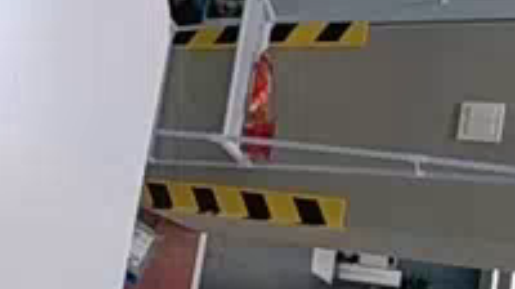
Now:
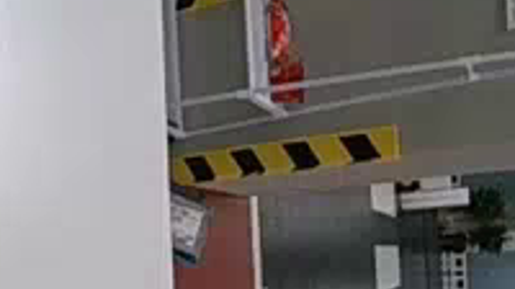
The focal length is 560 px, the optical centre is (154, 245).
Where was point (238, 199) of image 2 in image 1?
[189, 233]
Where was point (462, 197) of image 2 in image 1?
[394, 279]
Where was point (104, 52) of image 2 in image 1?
[112, 87]
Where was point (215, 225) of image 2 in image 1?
[162, 252]
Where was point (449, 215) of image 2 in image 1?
out of view
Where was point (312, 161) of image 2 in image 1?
[265, 214]
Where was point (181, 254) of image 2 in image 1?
[127, 271]
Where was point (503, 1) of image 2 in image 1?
[457, 113]
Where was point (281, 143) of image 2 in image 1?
[241, 190]
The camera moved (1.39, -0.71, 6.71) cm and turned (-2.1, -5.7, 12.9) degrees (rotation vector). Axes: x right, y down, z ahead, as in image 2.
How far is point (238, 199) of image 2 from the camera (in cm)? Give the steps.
In image 1: (189, 233)
Lens distortion: small
With the camera's turn undone = (189, 233) rotated by (2.1, 5.7, -12.9) degrees = (239, 198)
Disparity in x = 239 - 238 = 1 px, too small to triangulate
Depth by eye: about 271.2 cm
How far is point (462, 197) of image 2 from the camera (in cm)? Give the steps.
In image 1: (394, 279)
Lens distortion: small
With the camera's turn undone = (394, 279) rotated by (2.1, 5.7, -12.9) degrees = (462, 196)
Disparity in y = 196 - 197 = -1 px, too small to triangulate
Depth by eye: about 785.7 cm
